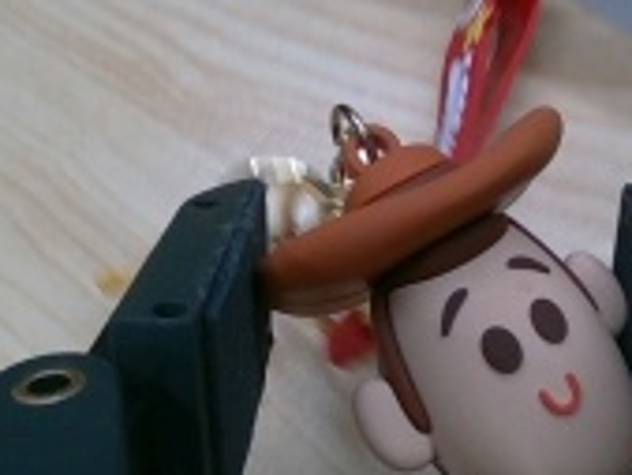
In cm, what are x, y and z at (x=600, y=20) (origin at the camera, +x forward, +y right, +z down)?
(19.3, 7.0, -5.3)

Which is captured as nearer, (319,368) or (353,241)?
(353,241)

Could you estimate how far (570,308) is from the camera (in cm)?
8.7

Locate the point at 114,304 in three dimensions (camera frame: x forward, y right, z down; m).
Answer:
(0.164, -0.039, 0.013)

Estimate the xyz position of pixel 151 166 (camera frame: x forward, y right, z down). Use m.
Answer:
(0.183, -0.036, -0.016)

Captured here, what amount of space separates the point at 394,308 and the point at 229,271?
20 millimetres

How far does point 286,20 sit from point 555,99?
70 millimetres

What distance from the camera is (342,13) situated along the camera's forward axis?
204 mm

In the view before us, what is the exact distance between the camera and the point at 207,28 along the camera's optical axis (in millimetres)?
207

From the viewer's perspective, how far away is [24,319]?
164mm

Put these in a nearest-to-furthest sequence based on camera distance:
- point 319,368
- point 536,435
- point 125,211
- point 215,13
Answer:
point 536,435, point 319,368, point 125,211, point 215,13

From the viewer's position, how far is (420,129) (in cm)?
18.0

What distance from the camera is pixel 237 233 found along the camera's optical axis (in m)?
0.094

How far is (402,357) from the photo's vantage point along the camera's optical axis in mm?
92

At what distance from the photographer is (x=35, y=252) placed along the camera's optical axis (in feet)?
0.568

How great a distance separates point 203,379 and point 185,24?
15.1cm

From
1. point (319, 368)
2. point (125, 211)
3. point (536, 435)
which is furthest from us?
point (125, 211)

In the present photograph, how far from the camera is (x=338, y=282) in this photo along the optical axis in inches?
3.75

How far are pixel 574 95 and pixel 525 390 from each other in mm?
116

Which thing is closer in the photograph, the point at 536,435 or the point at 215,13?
the point at 536,435

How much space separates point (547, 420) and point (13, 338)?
11.5 centimetres

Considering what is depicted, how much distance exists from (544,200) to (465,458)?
0.092m

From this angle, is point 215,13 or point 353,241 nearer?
point 353,241
